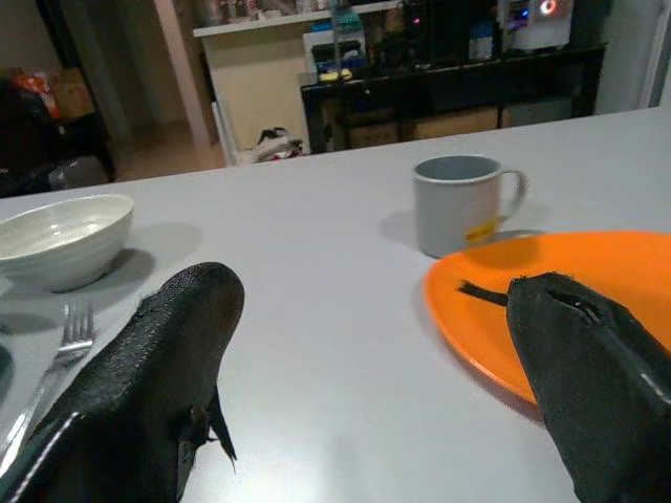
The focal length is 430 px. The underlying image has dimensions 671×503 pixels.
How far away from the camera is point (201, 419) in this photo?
76 millimetres

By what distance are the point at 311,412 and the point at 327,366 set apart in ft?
0.130

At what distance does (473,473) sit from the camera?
0.218 m

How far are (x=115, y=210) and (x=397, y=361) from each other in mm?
381

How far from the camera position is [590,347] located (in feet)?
0.232

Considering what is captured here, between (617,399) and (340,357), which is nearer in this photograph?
(617,399)

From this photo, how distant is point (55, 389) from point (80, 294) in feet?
0.479

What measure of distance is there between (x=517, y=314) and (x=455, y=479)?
156 millimetres

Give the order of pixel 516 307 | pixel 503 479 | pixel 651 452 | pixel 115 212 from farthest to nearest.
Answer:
pixel 115 212 → pixel 503 479 → pixel 516 307 → pixel 651 452

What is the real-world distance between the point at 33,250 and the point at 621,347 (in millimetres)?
556

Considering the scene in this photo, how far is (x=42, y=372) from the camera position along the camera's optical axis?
0.329 m

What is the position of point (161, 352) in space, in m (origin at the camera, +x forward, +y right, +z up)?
(0.066, -0.027, -0.016)

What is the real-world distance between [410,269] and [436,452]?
0.621 feet

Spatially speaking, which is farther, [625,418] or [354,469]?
[354,469]

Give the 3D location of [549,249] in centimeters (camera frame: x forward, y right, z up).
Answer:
(37.5, 18.5, 0.1)

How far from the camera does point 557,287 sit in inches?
3.43

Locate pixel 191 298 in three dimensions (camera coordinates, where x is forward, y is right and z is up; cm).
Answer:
(8.0, -2.7, -0.9)

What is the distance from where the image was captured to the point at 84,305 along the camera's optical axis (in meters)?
0.406

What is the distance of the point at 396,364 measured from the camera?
0.292m

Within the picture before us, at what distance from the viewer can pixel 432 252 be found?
0.406 metres

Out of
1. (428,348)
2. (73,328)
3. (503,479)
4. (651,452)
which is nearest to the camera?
(651,452)

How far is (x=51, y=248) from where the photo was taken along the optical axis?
0.386m
